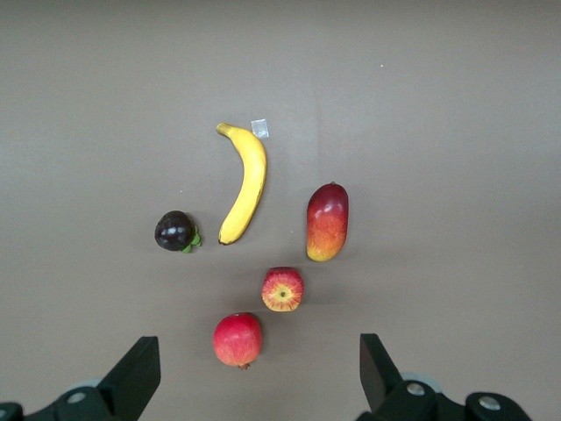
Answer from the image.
Q: Does nudging the plain red round fruit @ (238, 337) on its left side, as the camera sees it, move it farther or closer, relative to the red-and-yellow mango-like fruit @ (328, 205)?
(A) closer
(B) farther
A: (A) closer
Q: Looking through the back of a transparency of this image, is the plain red round fruit @ (238, 337) on the left or right of the red-and-yellow mango-like fruit @ (328, 205)?
(A) left
(B) right
A: (B) right
Q: If the image gets a direction arrow showing which way the banana must move to reach the gripper, does it point right or left?
(A) right
(B) left
A: (A) right
Q: Which has less clearance from the photo's top edge, the plain red round fruit @ (238, 337) or the banana?
(A) the banana
(B) the plain red round fruit
A: (A) the banana
